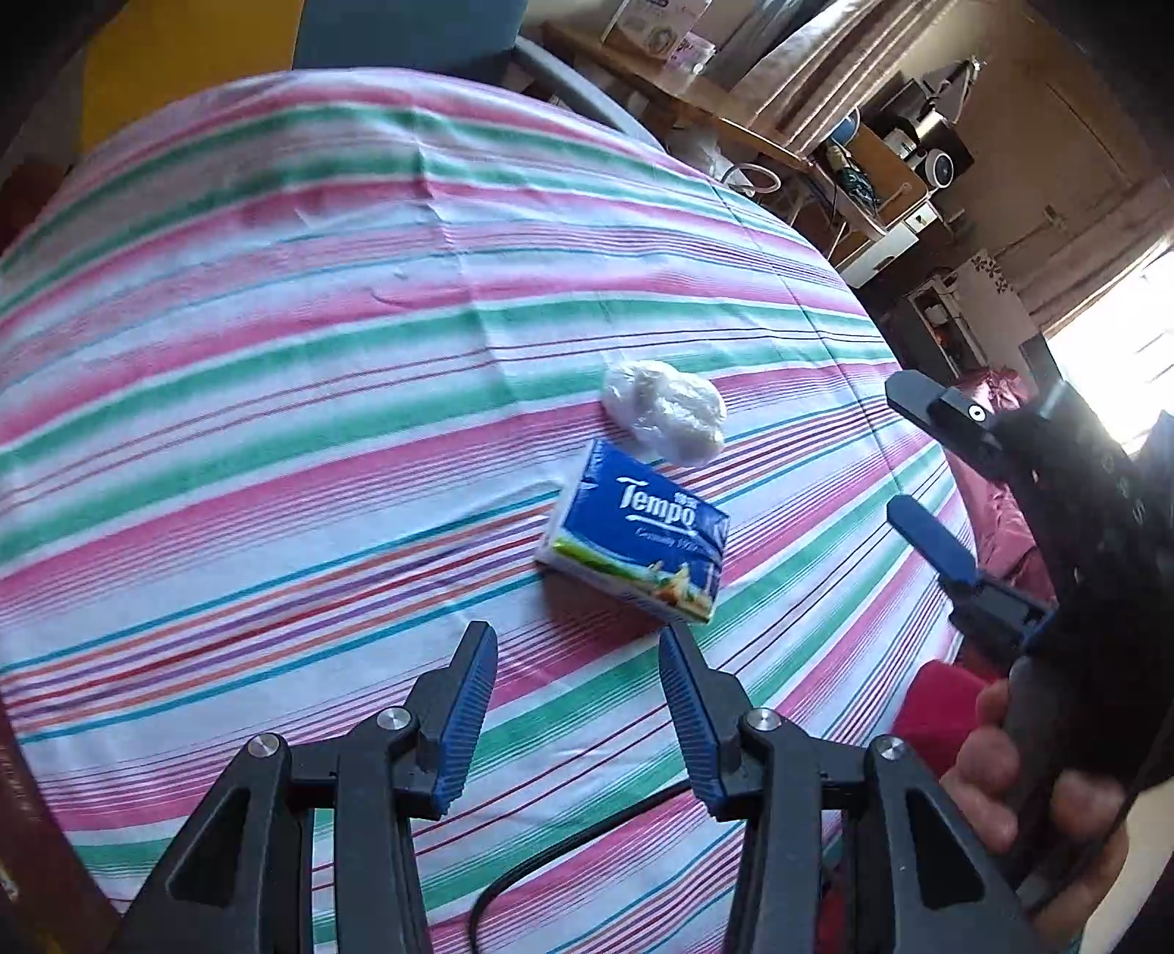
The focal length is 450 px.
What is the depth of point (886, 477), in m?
0.330
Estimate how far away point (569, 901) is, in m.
0.131
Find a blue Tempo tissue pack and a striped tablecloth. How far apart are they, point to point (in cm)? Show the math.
Blue Tempo tissue pack: pixel (637, 544), depth ≈ 17.1 cm
Striped tablecloth: pixel (294, 412), depth ≈ 15.7 cm
Difference in the image plane ≈ 15.0 cm
Depth difference = 17.1 - 15.7 = 1.4 cm
Distance = sqrt(difference in the image plane^2 + depth difference^2) = sqrt(15.0^2 + 1.4^2) = 15.1 cm
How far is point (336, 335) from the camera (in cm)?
17.5
